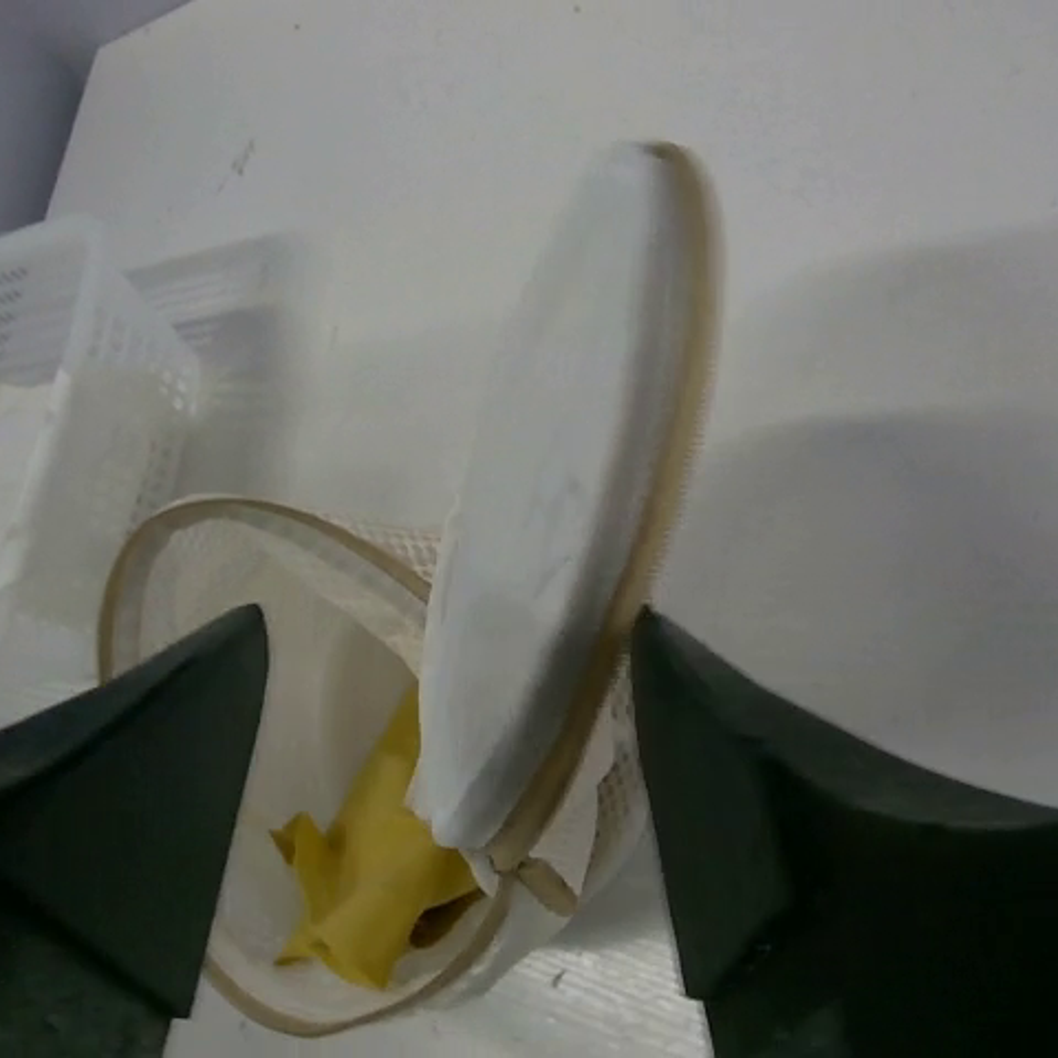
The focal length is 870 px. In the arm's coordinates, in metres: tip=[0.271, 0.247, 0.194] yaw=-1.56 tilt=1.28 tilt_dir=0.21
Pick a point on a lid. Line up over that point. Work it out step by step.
Lid: pixel (587, 419)
Going straight down, the gripper lands at: (495, 647)
Offset right in the picture: about 0.026 m
Offset up in the picture: about 0.035 m
Picture right, in the arm's axes = (cos(yaw), sin(yaw)) = (cos(-1.56), sin(-1.56)) = (0.011, -1.000)
Picture up, in the arm's axes = (-sin(yaw), cos(yaw)) = (1.000, 0.011)
Move = offset right * picture right + offset up * picture up = 0.026 * (0.011, -1.000) + 0.035 * (1.000, 0.011) = (0.035, -0.026) m
Target = tip + move = (0.271, 0.247) + (0.035, -0.026) = (0.306, 0.221) m
Length of the move = sqrt(0.035^2 + (-0.026)^2) = 0.044 m
Lined up before the move (within 0.02 m)? 0.044 >= 0.02, so no
